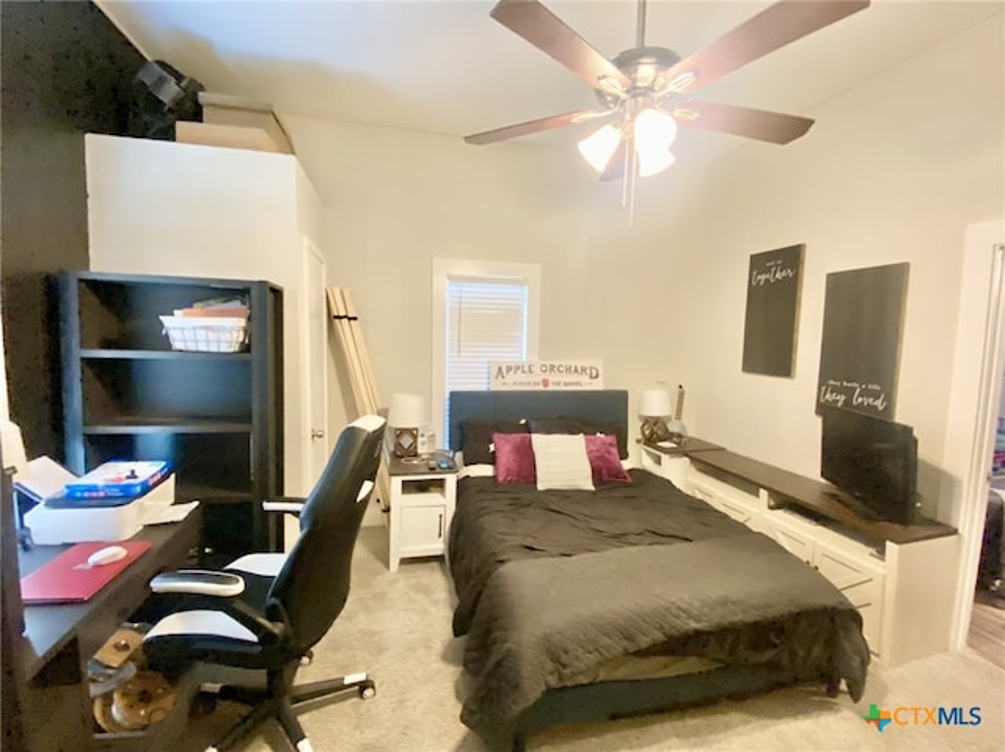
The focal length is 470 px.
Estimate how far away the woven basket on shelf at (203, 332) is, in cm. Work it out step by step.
Edge pixels: (162, 333), (246, 336)
Actual span ≈ 36.5 cm
Span in pixels = √((246 − 162)² + (336 − 333)²) = 84 px
Distance = focal length × actual span ÷ span in pixels = 470 × 36.5 ÷ 84 = 204.2 cm
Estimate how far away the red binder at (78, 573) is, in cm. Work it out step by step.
Edge pixels: (33, 605), (133, 540)
Actual span ≈ 32.9 cm
Span in pixels = √((133 − 33)² + (605 − 540)²) = 119 px
Distance = focal length × actual span ÷ span in pixels = 470 × 32.9 ÷ 119 = 129.9 cm
